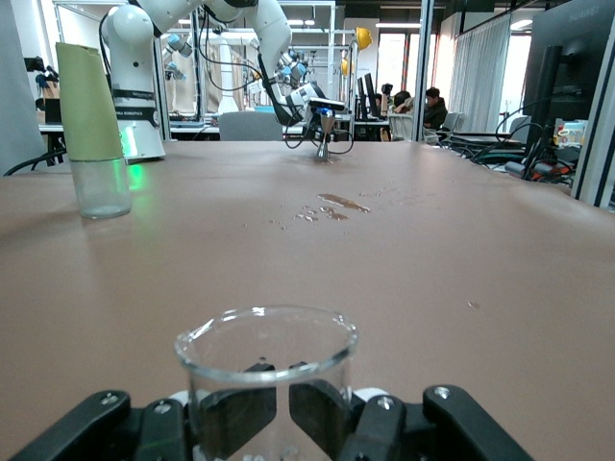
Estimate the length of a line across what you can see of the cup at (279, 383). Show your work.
Real size ≈ 4.5 cm
Endpoints: (189, 383), (349, 383)
Size in the image = 349 - 189 = 160 px
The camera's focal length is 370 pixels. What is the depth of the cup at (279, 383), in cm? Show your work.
Depth = focal length × real size / size in the image = 370 × 4.5 / 160 = 10.4 cm
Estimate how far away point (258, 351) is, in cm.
14.4
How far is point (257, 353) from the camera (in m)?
0.143
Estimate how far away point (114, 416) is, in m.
0.098
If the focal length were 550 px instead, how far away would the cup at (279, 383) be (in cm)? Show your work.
Depth = focal length × real size / size in the image = 550 × 4.5 / 160 = 15.5 cm
